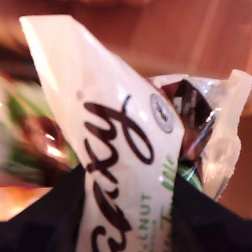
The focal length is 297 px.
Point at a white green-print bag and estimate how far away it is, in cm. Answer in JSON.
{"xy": [114, 155], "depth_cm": 8.3}
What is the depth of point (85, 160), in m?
0.088
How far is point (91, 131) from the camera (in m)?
0.085
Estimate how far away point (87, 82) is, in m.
0.085
